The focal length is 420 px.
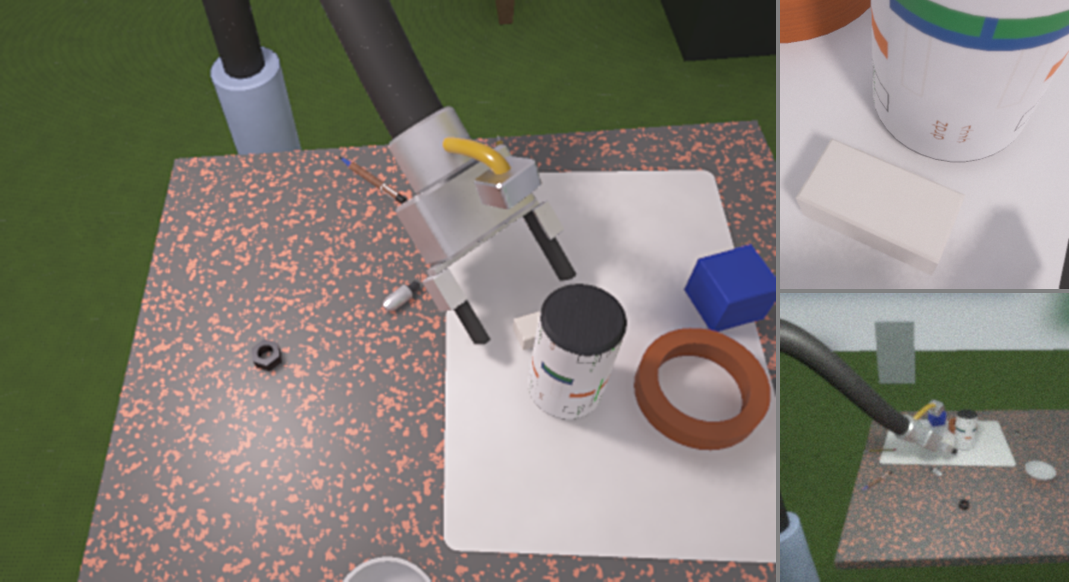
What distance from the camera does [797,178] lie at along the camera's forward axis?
0.160 m

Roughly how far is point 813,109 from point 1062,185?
10.5 cm

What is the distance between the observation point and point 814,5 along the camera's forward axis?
0.178 metres

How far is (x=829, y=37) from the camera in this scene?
195 millimetres

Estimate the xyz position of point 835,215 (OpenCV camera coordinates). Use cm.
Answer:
(-2.9, 2.3, 13.5)

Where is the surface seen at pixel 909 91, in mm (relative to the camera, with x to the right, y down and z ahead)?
(-5, -17, 135)

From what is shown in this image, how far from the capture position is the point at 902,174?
5.65 inches

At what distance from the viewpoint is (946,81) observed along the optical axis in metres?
0.123

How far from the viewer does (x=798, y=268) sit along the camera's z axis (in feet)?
0.474

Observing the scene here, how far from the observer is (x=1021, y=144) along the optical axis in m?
0.177

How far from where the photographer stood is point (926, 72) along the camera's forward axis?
12.3cm

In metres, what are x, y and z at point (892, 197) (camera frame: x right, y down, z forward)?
(-0.011, 0.018, 0.139)

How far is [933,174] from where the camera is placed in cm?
16.7
